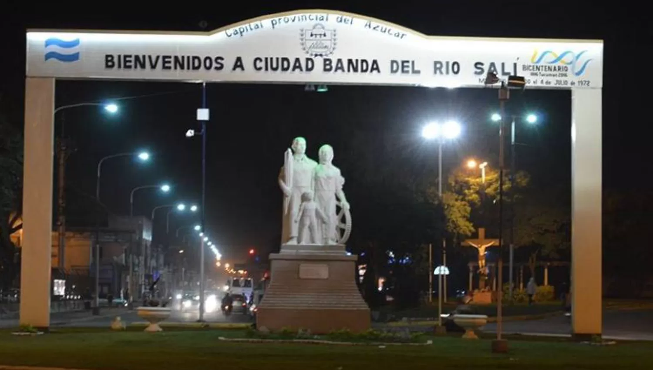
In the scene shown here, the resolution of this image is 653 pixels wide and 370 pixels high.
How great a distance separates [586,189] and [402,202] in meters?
23.6

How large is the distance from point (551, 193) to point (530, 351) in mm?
40868

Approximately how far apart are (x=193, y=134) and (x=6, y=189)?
14.3 m

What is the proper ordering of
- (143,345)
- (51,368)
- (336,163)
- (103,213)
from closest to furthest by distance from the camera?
(51,368) < (143,345) < (336,163) < (103,213)

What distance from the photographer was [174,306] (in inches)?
2968

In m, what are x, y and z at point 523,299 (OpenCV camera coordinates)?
(11.34, 6.59, 57.34)

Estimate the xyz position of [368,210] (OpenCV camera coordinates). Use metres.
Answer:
(2.11, 1.29, 49.59)

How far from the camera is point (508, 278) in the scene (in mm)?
70125

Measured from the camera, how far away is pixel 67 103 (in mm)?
53219

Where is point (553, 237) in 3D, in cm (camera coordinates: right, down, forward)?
(1386, 324, 6106)

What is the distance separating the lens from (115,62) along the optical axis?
84.5 ft

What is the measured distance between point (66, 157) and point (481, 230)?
22.2 m

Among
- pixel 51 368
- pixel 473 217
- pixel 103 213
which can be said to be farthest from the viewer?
pixel 103 213

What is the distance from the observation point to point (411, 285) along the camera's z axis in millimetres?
56781

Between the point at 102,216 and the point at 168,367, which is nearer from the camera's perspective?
the point at 168,367

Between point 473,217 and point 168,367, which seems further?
point 473,217

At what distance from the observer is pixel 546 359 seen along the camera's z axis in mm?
19047

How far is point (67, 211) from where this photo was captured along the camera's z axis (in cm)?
6631

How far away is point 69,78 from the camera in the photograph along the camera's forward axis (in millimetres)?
25891

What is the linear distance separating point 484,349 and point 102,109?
39669mm

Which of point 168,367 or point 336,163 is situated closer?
point 168,367

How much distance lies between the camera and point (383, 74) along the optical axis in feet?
84.3

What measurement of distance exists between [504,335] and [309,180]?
7973 millimetres
